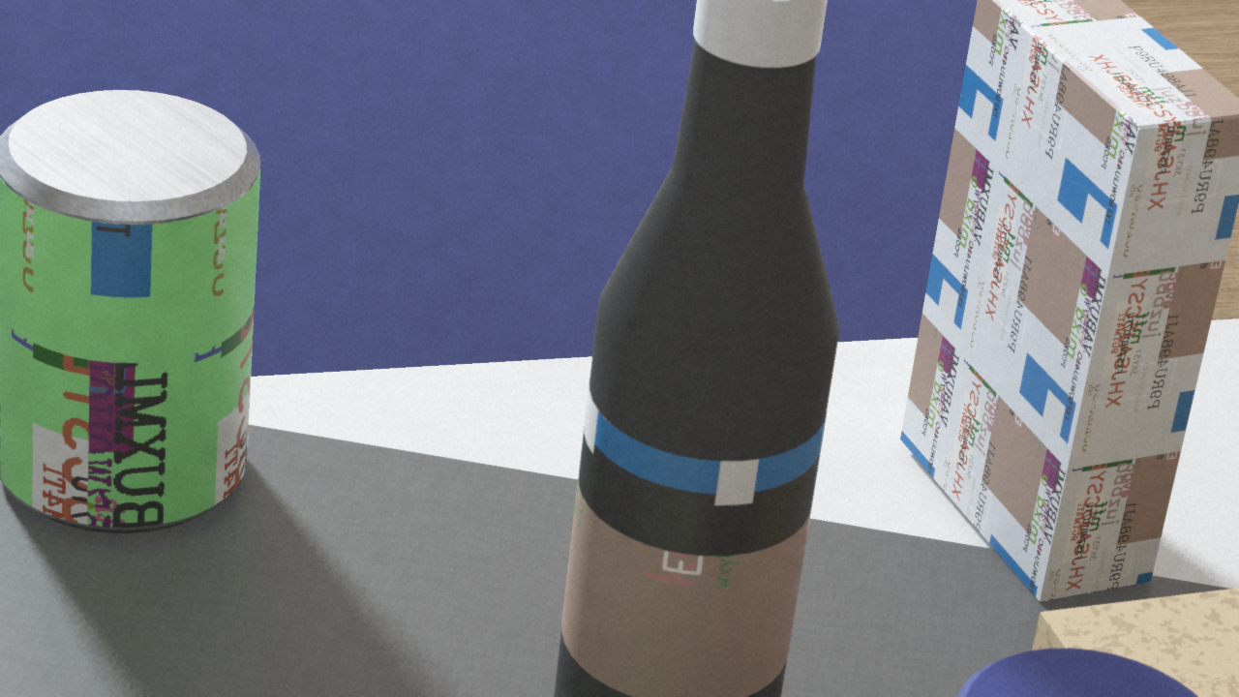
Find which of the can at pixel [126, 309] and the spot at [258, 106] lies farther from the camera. the spot at [258, 106]
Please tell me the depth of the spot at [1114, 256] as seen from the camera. about 0.858 m
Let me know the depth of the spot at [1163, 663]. about 0.801 m
